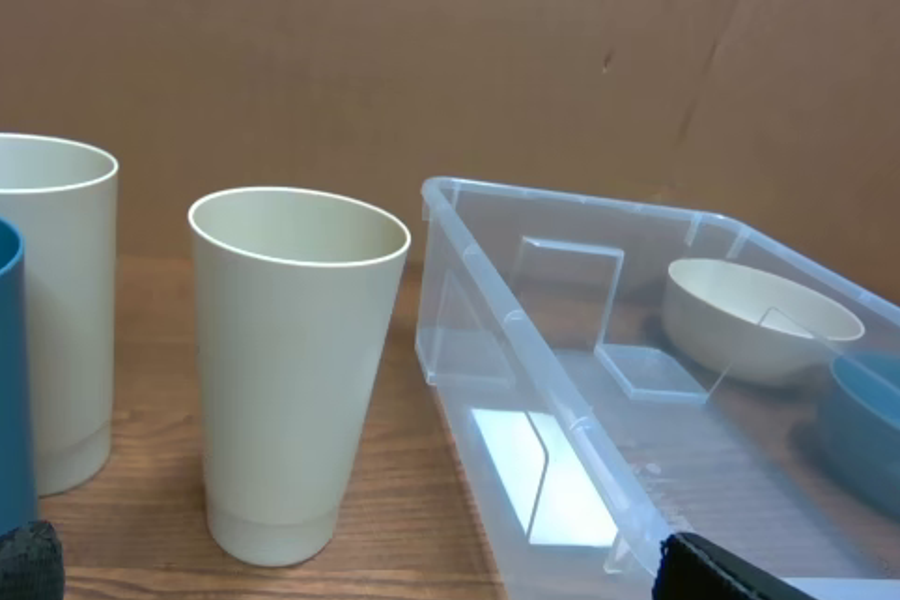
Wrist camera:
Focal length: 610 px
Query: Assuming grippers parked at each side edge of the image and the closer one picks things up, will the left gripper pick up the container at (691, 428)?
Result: no
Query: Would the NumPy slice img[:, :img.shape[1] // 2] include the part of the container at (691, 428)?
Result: no
